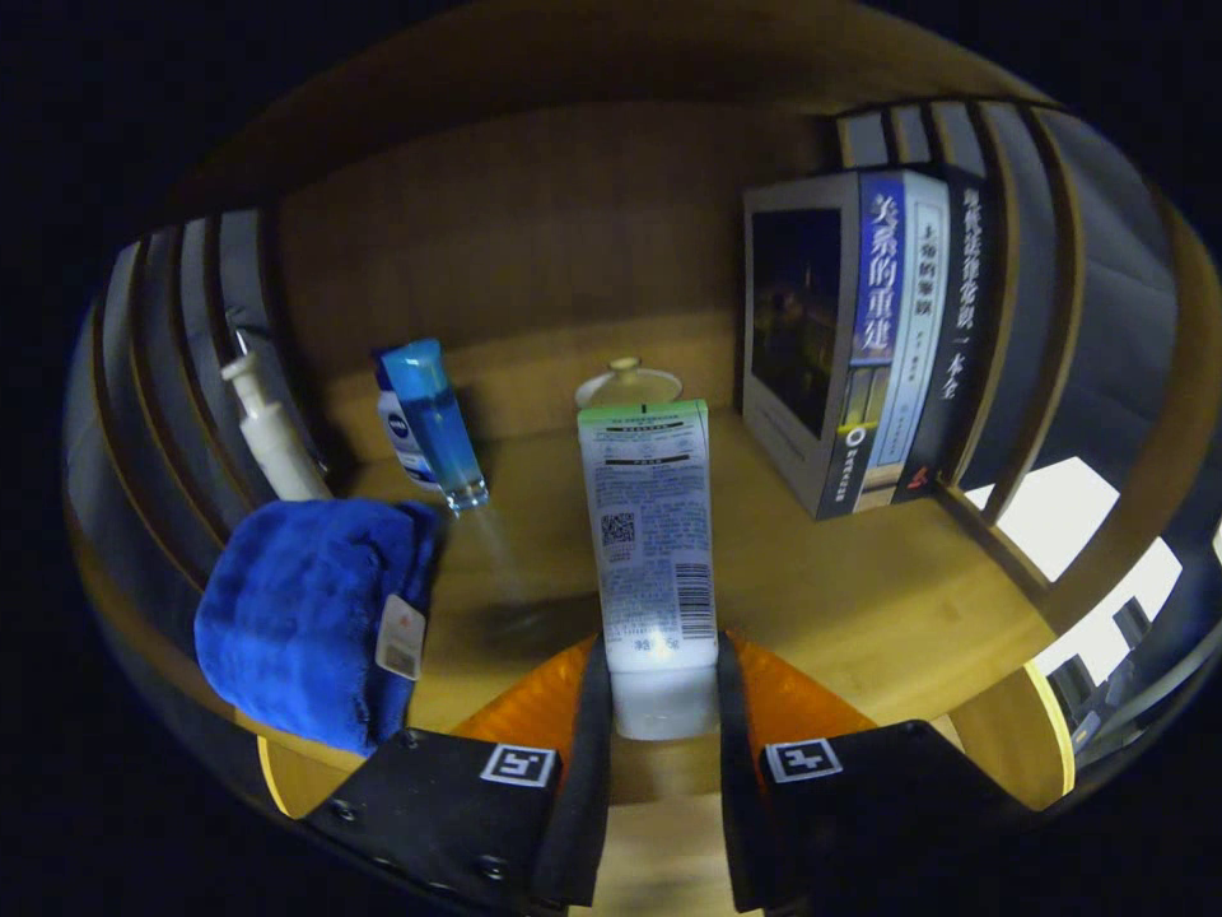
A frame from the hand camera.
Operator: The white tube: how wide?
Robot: about 3.4 cm
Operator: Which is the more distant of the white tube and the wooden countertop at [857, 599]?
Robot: the wooden countertop
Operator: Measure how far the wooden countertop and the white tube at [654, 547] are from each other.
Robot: about 17.0 cm
